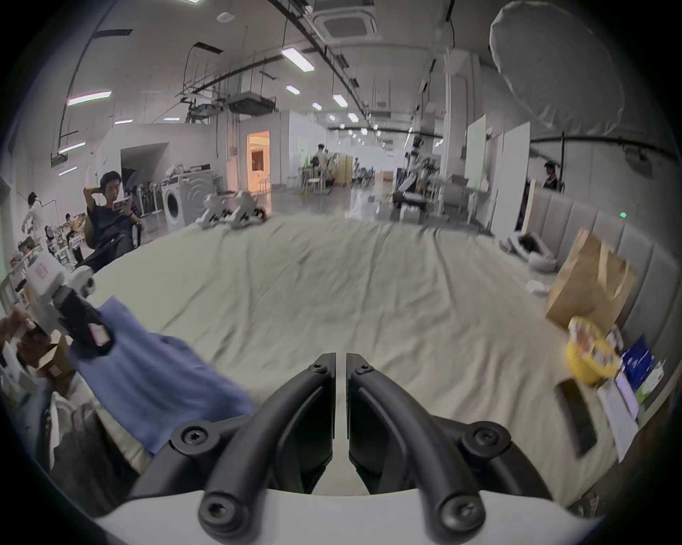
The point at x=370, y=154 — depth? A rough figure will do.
605 cm.
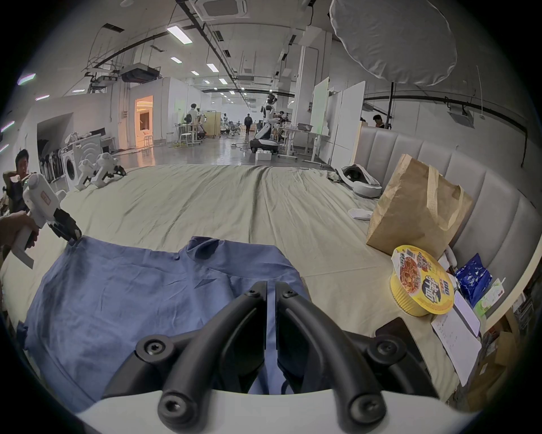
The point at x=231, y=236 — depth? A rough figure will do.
35 cm.
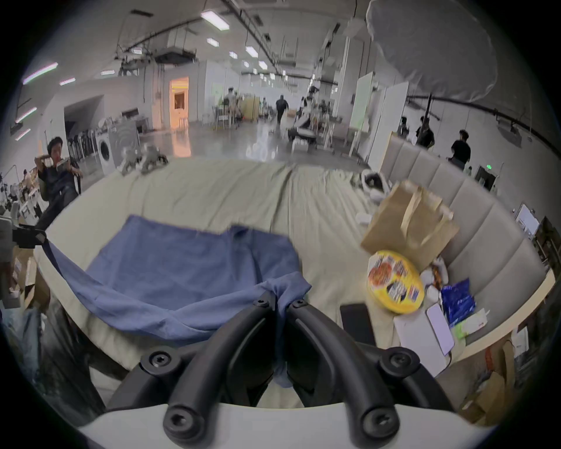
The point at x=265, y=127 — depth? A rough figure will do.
520 cm.
